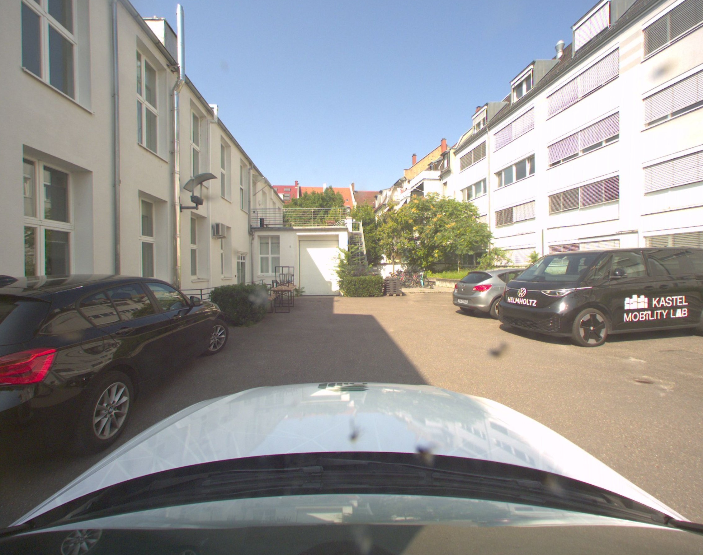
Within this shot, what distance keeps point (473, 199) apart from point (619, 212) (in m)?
13.0

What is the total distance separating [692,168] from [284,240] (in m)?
18.3

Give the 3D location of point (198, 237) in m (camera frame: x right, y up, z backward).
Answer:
(-6.00, 1.55, -11.53)

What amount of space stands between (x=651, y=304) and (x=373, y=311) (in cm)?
675

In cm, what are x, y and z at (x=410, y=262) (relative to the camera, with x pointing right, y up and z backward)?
(519, 136, -2699)

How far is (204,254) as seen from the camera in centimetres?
1159

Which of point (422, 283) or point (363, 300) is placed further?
point (422, 283)

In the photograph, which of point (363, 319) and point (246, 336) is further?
point (363, 319)

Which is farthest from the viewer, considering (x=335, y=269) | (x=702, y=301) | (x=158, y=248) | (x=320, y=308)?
(x=335, y=269)

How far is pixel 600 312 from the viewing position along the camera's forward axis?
243 inches

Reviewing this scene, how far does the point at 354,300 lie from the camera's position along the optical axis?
14.2 meters

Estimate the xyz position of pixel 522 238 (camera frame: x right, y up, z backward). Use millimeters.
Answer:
(11916, 2700, -21574)

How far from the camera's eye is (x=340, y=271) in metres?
17.5

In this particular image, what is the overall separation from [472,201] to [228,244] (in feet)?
62.0

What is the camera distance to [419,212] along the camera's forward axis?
24348mm

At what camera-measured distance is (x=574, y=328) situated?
19.5ft

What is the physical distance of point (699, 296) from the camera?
640 centimetres

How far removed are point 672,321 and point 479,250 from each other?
830 inches

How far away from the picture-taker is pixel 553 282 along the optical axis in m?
6.25

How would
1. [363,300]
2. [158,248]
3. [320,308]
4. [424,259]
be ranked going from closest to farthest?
[158,248], [320,308], [363,300], [424,259]

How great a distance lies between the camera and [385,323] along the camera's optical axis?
8.22m

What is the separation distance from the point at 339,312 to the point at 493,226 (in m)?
19.3

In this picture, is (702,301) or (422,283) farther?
(422,283)
